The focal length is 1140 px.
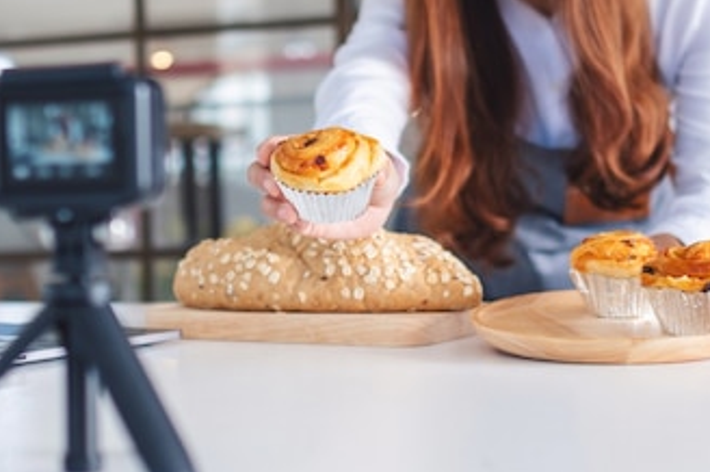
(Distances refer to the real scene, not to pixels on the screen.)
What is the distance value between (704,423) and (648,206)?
1120mm

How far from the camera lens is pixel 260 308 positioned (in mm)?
1146

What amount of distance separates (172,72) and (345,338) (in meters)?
2.26

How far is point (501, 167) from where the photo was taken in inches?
67.2

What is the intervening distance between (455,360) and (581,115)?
33.6 inches

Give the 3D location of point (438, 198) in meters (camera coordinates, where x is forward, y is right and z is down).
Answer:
(1.66, 0.12, -0.06)

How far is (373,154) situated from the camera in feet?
3.57

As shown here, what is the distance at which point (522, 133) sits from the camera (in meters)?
1.77

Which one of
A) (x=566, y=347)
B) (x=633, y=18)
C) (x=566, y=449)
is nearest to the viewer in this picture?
(x=566, y=449)

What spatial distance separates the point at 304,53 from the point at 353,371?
90.0 inches

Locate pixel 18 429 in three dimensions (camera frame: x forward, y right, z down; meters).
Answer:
(0.65, -0.19, 0.11)

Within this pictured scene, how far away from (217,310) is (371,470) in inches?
24.9

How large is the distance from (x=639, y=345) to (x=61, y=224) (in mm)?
529

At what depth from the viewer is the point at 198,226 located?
3.22 metres

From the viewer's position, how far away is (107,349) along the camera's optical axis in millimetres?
483

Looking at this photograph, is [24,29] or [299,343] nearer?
[299,343]

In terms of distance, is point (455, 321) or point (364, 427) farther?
point (455, 321)

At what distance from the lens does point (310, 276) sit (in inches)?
44.2

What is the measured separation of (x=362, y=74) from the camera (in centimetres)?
158

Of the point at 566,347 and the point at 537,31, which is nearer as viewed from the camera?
the point at 566,347

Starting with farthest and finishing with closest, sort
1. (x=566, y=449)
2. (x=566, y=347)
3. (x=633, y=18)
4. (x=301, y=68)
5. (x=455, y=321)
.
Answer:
1. (x=301, y=68)
2. (x=633, y=18)
3. (x=455, y=321)
4. (x=566, y=347)
5. (x=566, y=449)

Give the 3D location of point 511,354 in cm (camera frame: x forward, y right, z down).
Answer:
(94, 13, 10)

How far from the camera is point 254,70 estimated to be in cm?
312
